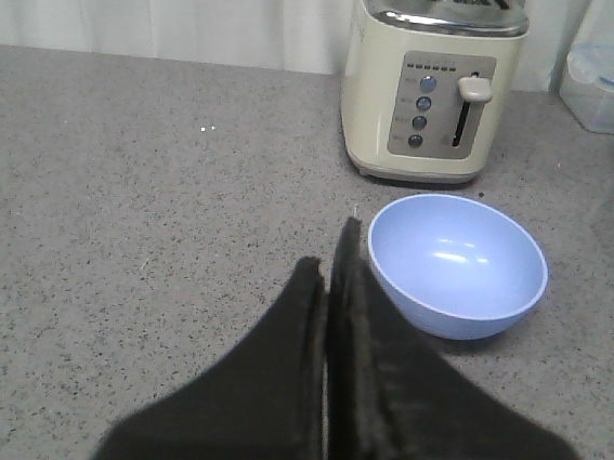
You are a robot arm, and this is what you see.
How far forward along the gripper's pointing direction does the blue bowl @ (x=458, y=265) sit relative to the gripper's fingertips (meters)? 0.295 m
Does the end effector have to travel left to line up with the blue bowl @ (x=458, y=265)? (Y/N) N
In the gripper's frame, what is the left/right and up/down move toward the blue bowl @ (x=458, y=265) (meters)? right by 0.106 m and down by 0.153 m
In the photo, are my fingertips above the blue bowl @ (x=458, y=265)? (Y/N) N
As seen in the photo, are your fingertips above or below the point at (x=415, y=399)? above
